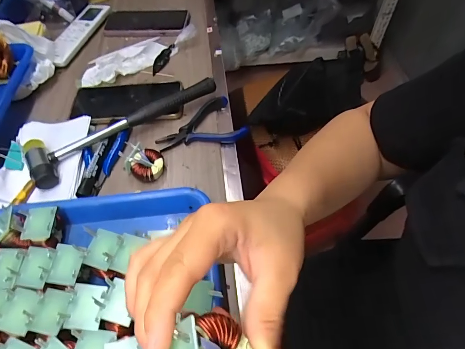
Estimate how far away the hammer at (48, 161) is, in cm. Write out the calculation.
Edges: (25, 159), (214, 90)
Physical size across the view ≈ 27.4 cm
Size in the image = sqrt((214 - 25)^2 + (159 - 90)^2) = 201 px
Focal length ≈ 320 px
Depth = focal length * physical size / size in the image = 320 * 27.4 / 201 = 43.6 cm
